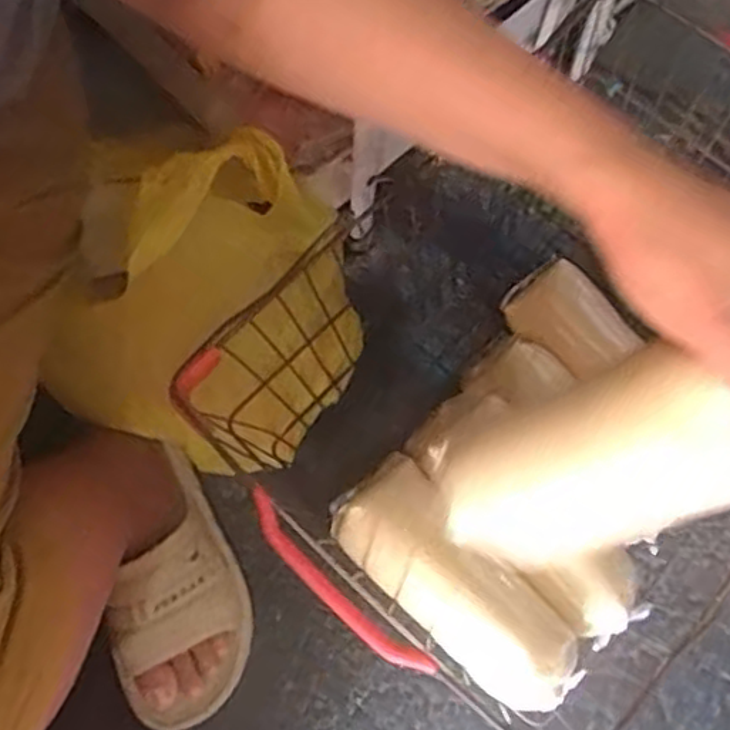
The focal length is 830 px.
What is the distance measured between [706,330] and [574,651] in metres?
0.272

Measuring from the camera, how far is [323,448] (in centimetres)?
74.3

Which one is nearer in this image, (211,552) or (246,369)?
(246,369)

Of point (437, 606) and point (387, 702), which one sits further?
point (387, 702)

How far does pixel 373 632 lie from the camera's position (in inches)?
17.78

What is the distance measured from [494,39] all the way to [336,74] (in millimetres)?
57

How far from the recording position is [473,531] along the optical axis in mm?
360

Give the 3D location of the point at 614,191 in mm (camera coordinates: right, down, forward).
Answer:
(81, -57, 273)

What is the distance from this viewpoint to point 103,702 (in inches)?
24.99

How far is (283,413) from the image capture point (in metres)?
0.625

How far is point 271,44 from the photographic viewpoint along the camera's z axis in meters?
0.301

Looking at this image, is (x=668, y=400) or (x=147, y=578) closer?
(x=668, y=400)

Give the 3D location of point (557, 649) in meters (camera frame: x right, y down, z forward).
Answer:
(0.109, 0.161, 0.478)

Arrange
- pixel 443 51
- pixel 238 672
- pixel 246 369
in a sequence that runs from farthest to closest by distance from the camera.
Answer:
pixel 238 672
pixel 246 369
pixel 443 51

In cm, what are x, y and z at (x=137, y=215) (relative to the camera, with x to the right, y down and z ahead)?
(-12.5, -8.2, 45.2)

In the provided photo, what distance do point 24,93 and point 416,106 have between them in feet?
0.684

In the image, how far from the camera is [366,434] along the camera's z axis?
29.25 inches

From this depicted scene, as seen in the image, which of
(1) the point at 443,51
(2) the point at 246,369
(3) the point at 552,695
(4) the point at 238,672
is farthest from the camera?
(4) the point at 238,672

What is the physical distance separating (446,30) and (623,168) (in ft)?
0.253

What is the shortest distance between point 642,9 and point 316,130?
0.915 feet

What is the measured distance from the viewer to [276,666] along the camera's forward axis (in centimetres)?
64.6

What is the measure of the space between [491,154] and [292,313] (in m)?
0.272

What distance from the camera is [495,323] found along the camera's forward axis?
751 millimetres
